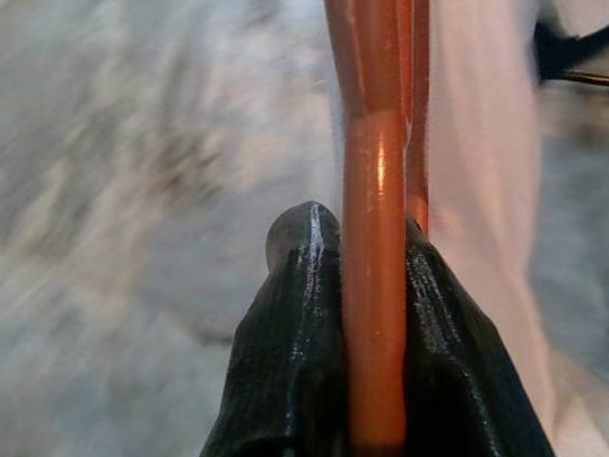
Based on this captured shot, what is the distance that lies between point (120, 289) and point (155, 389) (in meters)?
0.190

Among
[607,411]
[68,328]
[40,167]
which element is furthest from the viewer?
[40,167]

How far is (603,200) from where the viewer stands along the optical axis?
2.565ft

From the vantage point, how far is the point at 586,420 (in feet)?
2.056

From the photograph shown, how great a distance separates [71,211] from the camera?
0.866m

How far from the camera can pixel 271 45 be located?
98.2cm

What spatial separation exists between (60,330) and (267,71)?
0.626 m

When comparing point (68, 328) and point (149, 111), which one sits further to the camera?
point (149, 111)

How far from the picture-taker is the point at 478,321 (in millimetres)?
60

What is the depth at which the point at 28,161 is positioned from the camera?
92.3 centimetres

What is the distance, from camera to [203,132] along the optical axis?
90.3 cm

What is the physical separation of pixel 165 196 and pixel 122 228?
0.096 m

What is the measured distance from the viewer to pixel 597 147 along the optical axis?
812 mm

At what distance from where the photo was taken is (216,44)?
3.288 ft

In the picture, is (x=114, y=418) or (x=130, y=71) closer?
(x=114, y=418)

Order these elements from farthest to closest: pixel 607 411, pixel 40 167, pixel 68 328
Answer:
pixel 40 167 > pixel 68 328 > pixel 607 411

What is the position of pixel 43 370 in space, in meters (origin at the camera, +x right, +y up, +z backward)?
(-0.424, -0.231, -0.753)

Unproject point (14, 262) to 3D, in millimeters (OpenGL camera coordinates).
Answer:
(-531, -62, -843)

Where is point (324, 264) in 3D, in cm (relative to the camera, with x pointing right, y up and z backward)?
(0.3, -0.5, -6.9)

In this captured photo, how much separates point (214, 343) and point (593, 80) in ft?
2.792

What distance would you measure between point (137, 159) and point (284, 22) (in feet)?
1.467

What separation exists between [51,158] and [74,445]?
0.543 m

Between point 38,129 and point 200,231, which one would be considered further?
point 38,129
